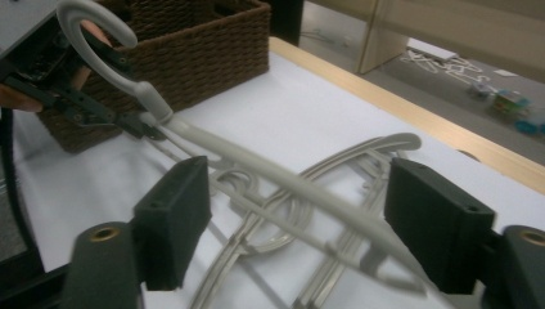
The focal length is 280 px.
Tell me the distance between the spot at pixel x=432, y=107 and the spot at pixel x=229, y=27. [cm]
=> roughly 156.7cm
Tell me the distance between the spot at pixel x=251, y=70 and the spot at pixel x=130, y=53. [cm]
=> roughly 22.2cm
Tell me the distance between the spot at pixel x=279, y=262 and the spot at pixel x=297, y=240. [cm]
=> roughly 3.1cm
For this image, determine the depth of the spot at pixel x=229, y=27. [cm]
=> roughly 45.0cm
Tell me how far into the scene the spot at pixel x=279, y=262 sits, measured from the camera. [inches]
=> roughly 11.2in
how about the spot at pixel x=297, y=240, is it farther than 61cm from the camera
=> no
